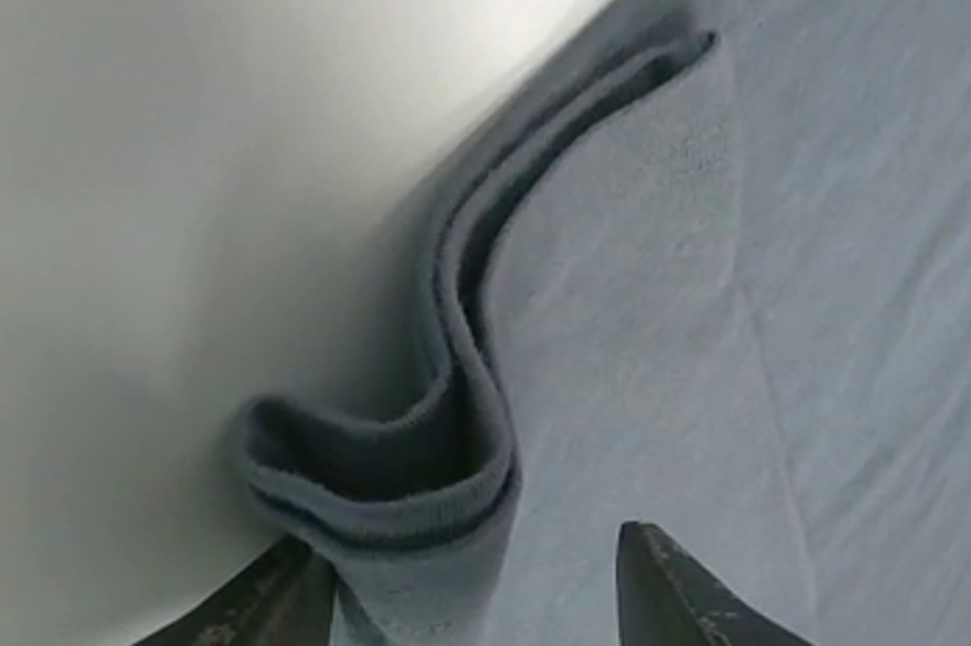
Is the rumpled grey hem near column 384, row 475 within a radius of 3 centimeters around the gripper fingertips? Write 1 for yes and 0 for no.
1
